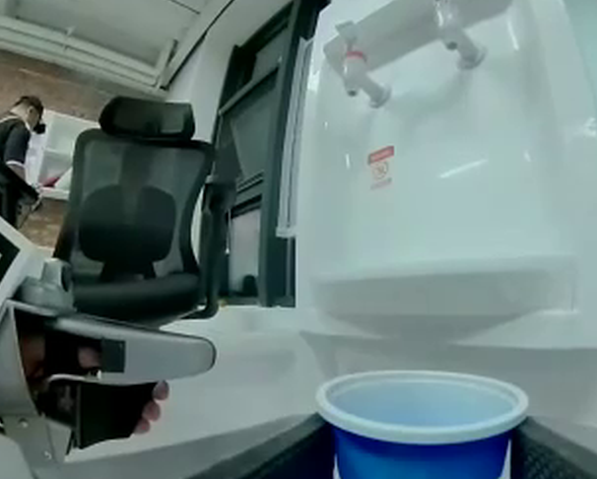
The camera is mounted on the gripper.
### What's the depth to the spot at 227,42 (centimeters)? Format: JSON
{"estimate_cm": 246.3}

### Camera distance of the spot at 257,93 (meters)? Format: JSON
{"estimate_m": 2.067}

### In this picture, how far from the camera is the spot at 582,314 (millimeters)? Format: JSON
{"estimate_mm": 106}

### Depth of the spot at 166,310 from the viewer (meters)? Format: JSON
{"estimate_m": 0.601}

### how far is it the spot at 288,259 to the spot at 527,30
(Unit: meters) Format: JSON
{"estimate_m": 1.423}

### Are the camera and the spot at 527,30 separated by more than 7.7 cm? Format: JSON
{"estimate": true}

